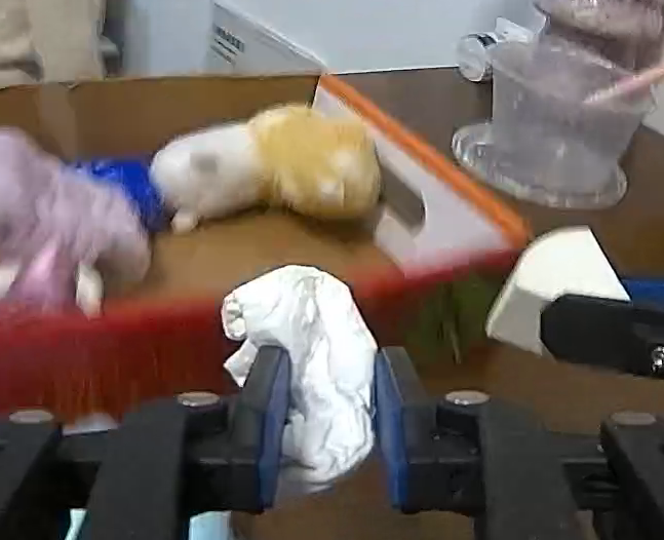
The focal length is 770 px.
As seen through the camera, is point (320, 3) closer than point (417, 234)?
No

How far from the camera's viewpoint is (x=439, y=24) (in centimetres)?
98.6

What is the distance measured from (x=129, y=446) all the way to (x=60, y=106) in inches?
15.33

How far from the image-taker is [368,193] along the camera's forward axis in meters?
0.425

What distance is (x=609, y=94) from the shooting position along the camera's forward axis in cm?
57.1

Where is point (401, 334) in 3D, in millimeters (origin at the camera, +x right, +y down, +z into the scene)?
(30, 28, 332)

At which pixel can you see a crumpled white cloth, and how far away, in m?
[318, 355], 0.153 m

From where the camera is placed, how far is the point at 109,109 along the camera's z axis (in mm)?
451

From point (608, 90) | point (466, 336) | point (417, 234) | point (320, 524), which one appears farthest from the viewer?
point (608, 90)

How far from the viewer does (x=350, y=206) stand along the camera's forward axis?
421 millimetres

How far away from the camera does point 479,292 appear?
342mm

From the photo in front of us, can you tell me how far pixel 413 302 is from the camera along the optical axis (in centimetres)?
32.4

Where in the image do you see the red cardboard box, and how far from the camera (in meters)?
[92, 355], 0.264 meters

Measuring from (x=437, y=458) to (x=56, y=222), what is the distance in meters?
0.276

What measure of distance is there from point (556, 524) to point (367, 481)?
236mm

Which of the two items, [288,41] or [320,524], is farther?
[288,41]

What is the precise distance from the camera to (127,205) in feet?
1.259

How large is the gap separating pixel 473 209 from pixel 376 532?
0.170m

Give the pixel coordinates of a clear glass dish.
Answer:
(559, 133)

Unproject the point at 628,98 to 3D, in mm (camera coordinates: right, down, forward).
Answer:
(235, -132, 563)

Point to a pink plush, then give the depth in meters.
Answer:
(51, 217), 0.336 meters

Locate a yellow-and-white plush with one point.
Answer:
(276, 169)
